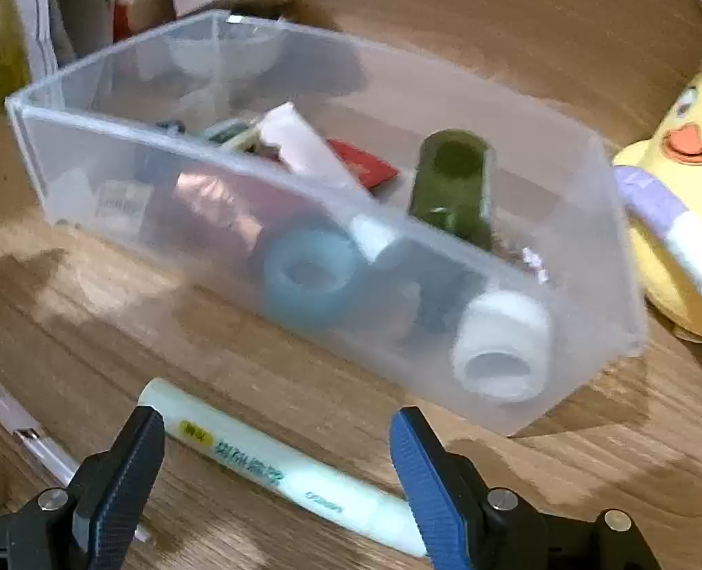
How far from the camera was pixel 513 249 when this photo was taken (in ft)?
0.768

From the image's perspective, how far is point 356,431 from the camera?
0.482ft

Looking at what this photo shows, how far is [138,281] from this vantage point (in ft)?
0.570

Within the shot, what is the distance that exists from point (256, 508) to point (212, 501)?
0.015m

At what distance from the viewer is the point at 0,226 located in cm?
18.1

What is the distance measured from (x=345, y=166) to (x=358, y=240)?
0.124m

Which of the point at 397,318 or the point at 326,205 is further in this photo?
the point at 397,318

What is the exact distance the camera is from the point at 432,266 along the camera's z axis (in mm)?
113

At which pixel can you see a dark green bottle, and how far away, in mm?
(454, 185), 187 mm

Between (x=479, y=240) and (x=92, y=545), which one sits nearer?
(x=92, y=545)

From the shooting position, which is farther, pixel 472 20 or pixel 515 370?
pixel 472 20

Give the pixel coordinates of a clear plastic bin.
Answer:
(618, 240)

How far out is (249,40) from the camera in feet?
0.794

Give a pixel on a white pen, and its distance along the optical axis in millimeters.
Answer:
(1, 404), 110 millimeters

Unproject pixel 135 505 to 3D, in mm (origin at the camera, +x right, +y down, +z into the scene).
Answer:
(-46, 49, 75)

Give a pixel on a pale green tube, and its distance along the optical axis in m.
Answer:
[282, 473], 0.117 m

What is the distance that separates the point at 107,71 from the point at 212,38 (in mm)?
93

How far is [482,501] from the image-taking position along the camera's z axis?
0.255 ft

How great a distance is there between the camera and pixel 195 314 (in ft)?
0.550

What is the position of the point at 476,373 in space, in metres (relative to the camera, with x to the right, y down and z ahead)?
(0.043, 0.029, 0.137)

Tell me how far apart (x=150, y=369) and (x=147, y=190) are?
69mm
